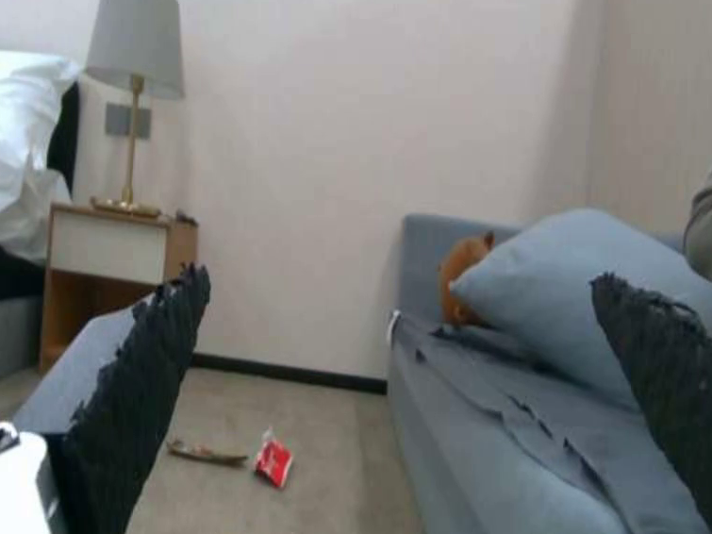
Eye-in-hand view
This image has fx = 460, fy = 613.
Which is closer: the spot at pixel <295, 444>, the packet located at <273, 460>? It looks like the packet located at <273, 460> is nearer.
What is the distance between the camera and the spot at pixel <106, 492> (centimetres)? The depth is 6.9 cm.
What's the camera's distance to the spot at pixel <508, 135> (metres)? Depth: 1.923 m.
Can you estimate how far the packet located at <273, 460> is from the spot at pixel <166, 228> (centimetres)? 74.4 cm
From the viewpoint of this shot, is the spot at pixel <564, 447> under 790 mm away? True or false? True.
